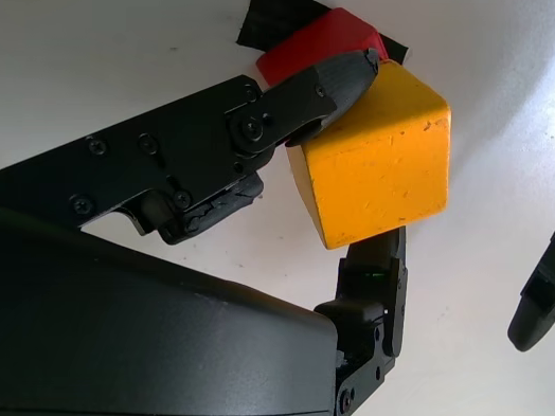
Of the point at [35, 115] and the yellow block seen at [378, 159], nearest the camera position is the yellow block seen at [378, 159].
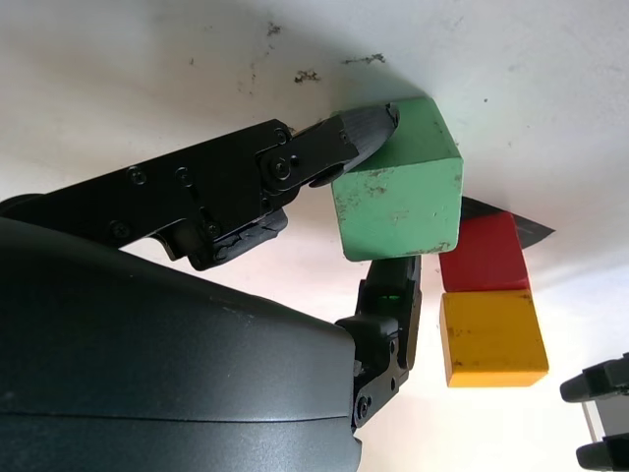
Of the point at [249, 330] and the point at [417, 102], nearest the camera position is the point at [249, 330].
